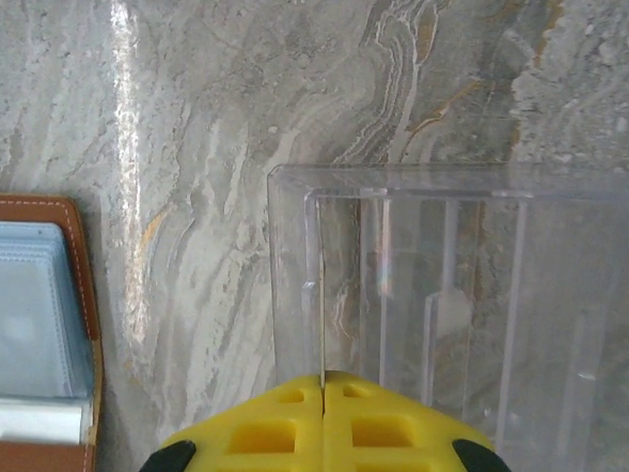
Input: Depth reading at pixel (570,131)? Tell me briefly.
Output: Maybe 13.3 cm.
Input: Distance of pixel (330,10) relative to pixel (466,371)? Answer in a sentence.
Output: It's about 13.5 cm.
Input: Can you tell how far pixel (466,371) is from the camera? Tell me briefly.
Output: Approximately 15.5 cm.
Input: How far back from the lens is pixel (413,310)? Answer in a sentence.
Output: That's 15.1 cm.
Input: Roughly how far is pixel (151,11) from pixel (90,229) in the actual scene? Tell me briefly.
Output: Estimated: 8.0 cm.
Input: Estimate the distance that separates pixel (570,131) and pixel (540,163). Tell me briefly.
Output: Close to 1.3 cm.
Input: Quick one: depth of pixel (90,229)? Tell me briefly.
Output: Approximately 15.5 cm.
